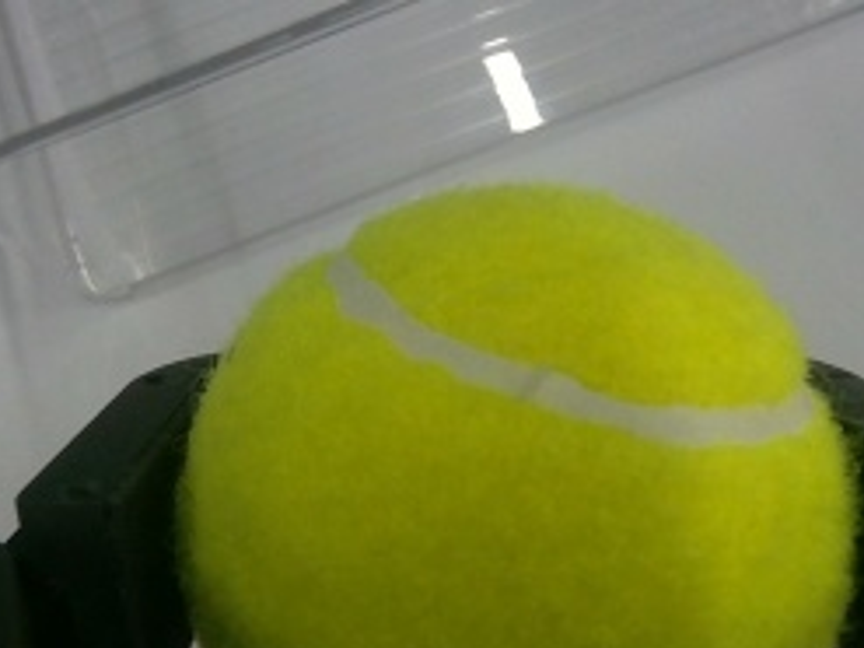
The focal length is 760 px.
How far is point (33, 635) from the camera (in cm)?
6.8
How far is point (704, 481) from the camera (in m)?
0.064
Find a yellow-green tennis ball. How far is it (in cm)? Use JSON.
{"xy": [519, 481], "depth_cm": 6.3}
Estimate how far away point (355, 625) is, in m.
0.063
